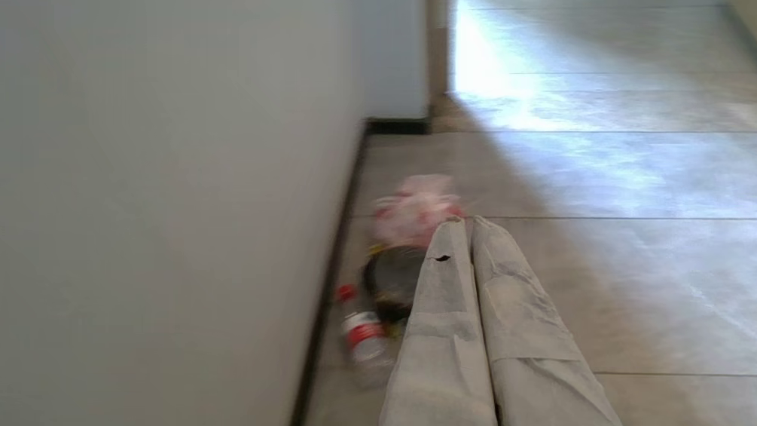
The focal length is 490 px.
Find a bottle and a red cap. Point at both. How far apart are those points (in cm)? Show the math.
Bottle: pixel (366, 339), depth ~ 85.3 cm
Red cap: pixel (346, 292), depth ~ 94.2 cm
Difference in the image plane ~ 9.1 cm
Depth difference = 94.2 - 85.3 = 8.9 cm
Straight-line distance = sqrt(difference in the image plane**2 + depth difference**2) = sqrt(9.1**2 + 8.9**2) = 12.7 cm
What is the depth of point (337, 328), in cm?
93.8
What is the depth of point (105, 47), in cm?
35.2
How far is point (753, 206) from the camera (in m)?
1.15
